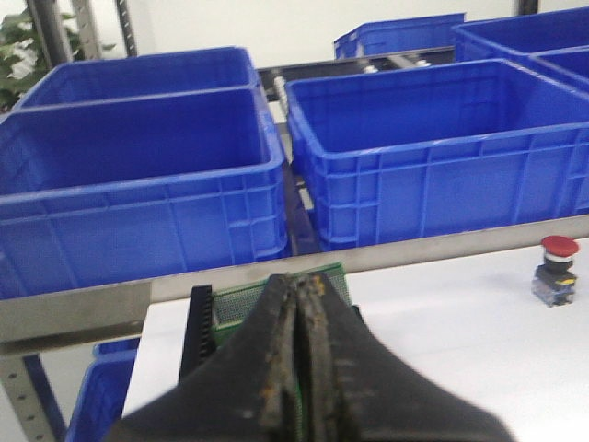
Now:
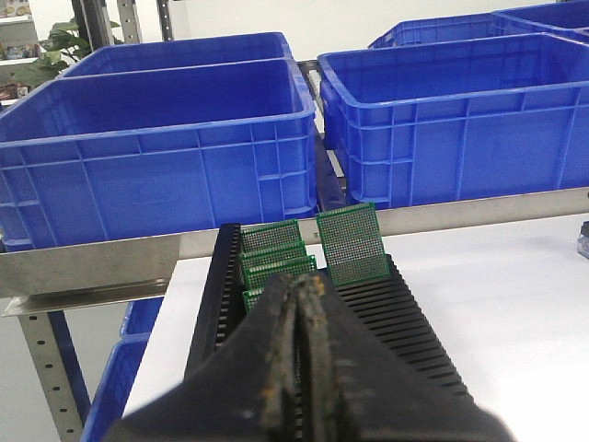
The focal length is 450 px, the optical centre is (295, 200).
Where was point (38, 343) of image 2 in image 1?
[10, 377]
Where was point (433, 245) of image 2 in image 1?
[398, 284]
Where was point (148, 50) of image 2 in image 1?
[109, 67]
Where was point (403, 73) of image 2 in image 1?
[368, 99]
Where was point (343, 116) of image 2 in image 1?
[310, 159]
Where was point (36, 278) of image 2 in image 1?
[4, 329]
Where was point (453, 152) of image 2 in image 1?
[416, 194]
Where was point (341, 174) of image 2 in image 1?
[310, 206]
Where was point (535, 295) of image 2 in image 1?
[491, 343]
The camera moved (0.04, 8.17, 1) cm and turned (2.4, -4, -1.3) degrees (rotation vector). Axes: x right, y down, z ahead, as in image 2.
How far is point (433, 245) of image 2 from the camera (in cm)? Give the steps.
Same point in image 1: (398, 284)
Lens distortion: small
Corrected for the turn = (398, 284) rotated by (-2.4, 4, 1.3) degrees = (431, 308)
Disparity in y = 308 - 245 = 63 px
Pixels from centre = 308 - 200 = 108 px
Depth = (focal length · move down - pixels from centre · move ahead) / disparity = (450 · 8.17 - 108 · 1) / 63 = (3676.5 - 108) / 63 = 3568.5 / 63 = 56.6 cm
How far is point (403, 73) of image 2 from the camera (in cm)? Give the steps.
Same point in image 1: (368, 99)
Lens distortion: small
Corrected for the turn = (368, 99) rotated by (-2.4, 4, 1.3) degrees = (402, 119)
Disparity in y = 119 - 73 = 46 px
Pixels from centre = 119 - 200 = -81 px
Depth = (focal length · move down - pixels from centre · move ahead) / disparity = (450 · 8.17 - (-81) · 1) / 46 = (3676.5 - (-81)) / 46 = 3757.5 / 46 = 81.7 cm
